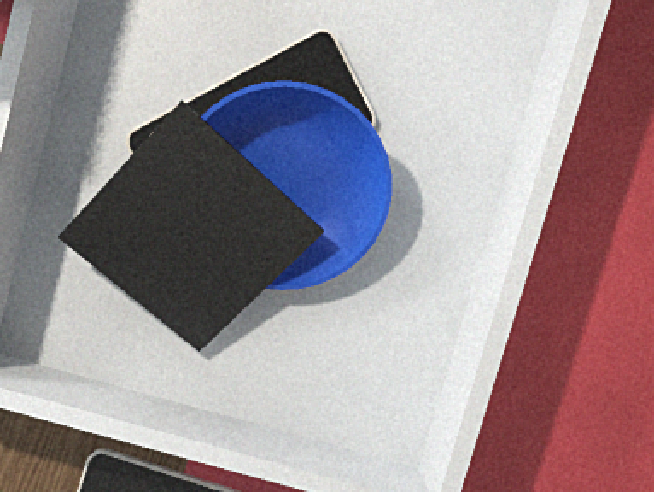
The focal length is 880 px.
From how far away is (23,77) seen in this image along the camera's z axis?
471mm

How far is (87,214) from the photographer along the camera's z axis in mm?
497

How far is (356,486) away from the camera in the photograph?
0.478 meters

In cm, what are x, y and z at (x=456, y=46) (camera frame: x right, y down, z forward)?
(7.8, -11.9, 54.1)

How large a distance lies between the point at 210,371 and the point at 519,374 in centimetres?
19.5

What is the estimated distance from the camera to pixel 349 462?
51.9 cm

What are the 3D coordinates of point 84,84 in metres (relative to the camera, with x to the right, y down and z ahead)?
(-0.148, -0.098, 0.535)

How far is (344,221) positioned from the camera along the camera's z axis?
0.530 metres

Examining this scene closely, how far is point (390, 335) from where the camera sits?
547mm

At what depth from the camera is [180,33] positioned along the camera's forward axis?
1.758 ft

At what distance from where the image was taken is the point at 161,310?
0.521 meters

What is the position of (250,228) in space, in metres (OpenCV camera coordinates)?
(-0.044, -0.010, 0.505)

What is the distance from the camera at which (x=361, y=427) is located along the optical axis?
54.9 centimetres
